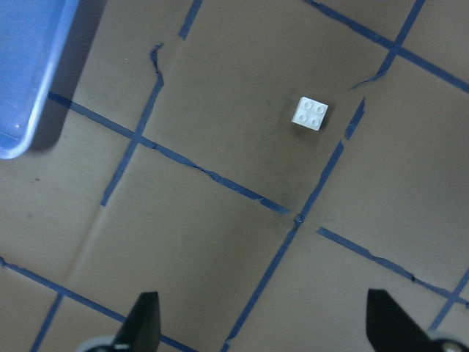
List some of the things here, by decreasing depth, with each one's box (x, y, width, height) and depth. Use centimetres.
- blue plastic bin: [0, 0, 79, 159], 41.5 cm
- white toy brick: [292, 97, 36, 34], 40.3 cm

